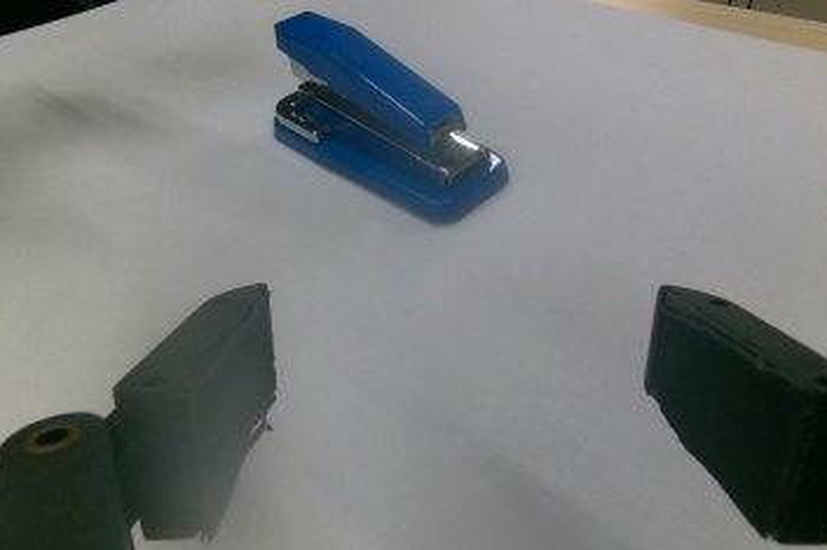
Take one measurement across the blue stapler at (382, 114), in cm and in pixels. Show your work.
Physical size ≈ 5.6 cm
Edges: (341, 172), (412, 73)
Size in the image = √((412 - 341)² + (172 - 73)²) = 122 px
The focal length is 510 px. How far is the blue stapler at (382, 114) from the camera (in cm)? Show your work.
Depth = focal length × physical size / size in the image = 510 × 5.6 / 122 = 23.4 cm
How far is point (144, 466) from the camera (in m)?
0.065
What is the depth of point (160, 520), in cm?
6.7
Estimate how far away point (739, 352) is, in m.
0.073
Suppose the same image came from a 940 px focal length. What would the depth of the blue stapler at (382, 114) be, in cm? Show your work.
Depth = focal length × physical size / size in the image = 940 × 5.6 / 122 = 43.1 cm
